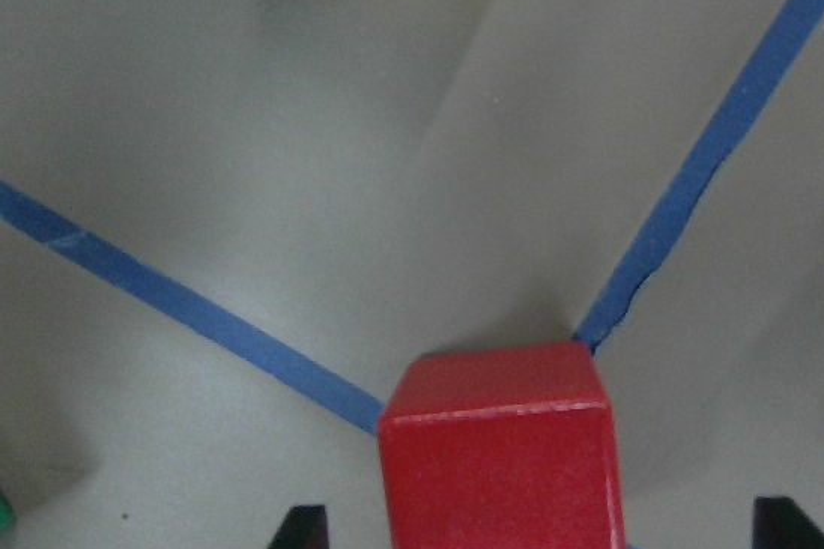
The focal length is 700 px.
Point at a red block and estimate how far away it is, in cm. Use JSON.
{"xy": [499, 459], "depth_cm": 14.3}
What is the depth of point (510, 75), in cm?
18.2
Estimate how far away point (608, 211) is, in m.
0.18
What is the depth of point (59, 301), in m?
0.20
